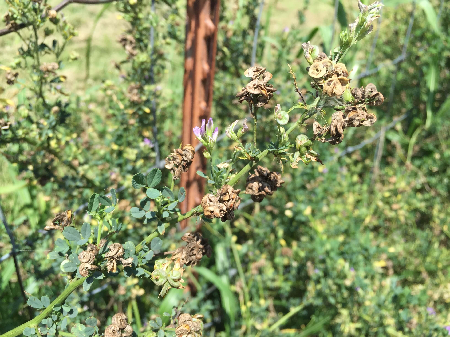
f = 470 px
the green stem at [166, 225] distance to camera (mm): 213
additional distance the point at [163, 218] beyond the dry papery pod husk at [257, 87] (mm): 29
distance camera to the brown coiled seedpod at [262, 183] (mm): 216
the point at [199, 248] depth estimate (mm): 229
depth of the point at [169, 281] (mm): 202
